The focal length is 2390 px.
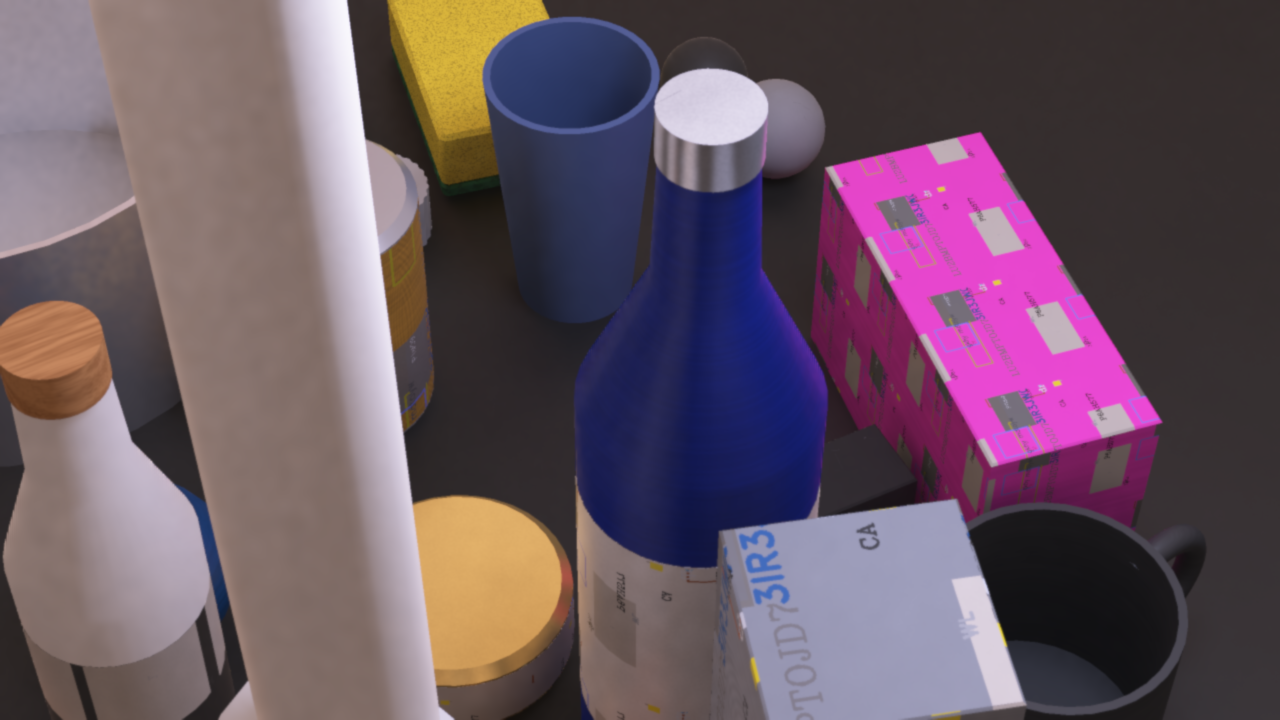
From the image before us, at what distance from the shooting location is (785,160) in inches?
40.31

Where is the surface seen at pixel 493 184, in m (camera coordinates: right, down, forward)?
(-0.064, -0.076, 1.042)

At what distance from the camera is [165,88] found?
45.0 cm

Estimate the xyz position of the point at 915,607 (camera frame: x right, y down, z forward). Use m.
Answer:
(0.074, 0.067, 0.646)

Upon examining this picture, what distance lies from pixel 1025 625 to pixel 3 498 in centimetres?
39.3

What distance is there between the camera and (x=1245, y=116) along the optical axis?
3.536ft

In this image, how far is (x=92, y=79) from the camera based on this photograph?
3.405ft

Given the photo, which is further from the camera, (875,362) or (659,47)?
(659,47)

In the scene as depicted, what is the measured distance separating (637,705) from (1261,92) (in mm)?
479

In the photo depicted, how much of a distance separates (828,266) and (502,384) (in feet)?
0.461

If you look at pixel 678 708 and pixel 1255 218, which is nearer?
pixel 678 708

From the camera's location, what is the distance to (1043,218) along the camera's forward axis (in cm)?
103.3

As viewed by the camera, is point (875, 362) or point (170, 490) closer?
point (170, 490)

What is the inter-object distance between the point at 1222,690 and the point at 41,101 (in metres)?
0.558

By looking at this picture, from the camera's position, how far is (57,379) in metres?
0.660

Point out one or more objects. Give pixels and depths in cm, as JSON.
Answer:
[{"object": "can", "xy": [492, 604], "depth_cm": 85.1}, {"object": "mug", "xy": [1088, 607], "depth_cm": 85.3}]

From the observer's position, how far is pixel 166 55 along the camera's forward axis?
442 mm

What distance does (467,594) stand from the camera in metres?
0.854
